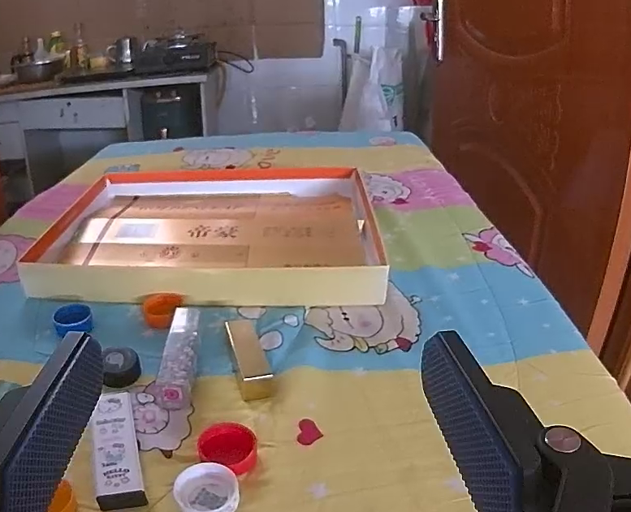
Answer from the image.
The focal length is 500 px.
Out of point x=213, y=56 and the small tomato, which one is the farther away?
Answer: Not in frame
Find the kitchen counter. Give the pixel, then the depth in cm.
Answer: x=112, y=82, 178.1 cm
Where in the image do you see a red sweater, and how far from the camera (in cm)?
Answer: Not visible
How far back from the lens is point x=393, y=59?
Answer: 169.5 cm
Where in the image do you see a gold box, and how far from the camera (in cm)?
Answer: x=248, y=360, 29.9 cm
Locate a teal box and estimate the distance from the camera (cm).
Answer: Not in frame
